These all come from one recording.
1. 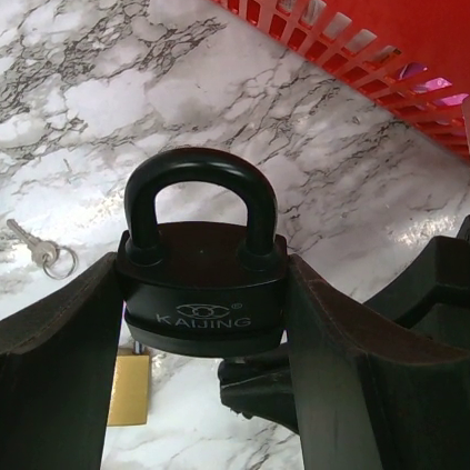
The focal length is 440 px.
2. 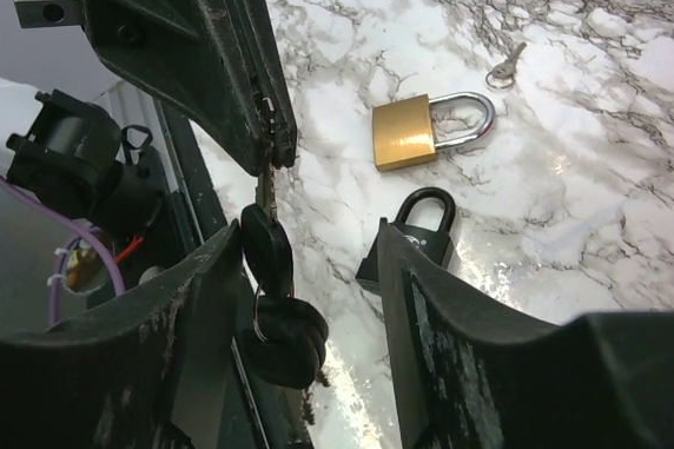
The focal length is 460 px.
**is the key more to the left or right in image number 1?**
left

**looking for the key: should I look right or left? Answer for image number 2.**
right

